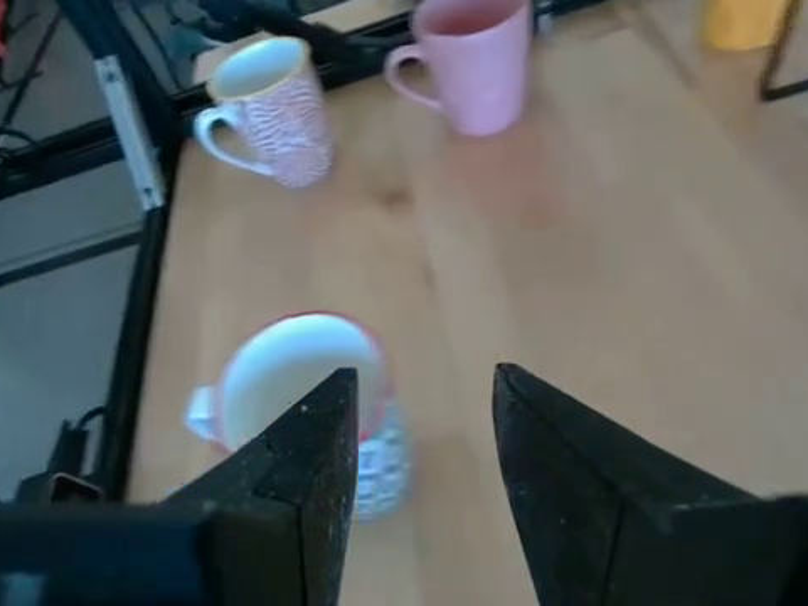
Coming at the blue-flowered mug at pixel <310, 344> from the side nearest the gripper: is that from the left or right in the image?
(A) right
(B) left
A

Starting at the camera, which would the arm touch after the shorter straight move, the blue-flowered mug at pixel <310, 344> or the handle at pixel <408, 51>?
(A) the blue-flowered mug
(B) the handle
A

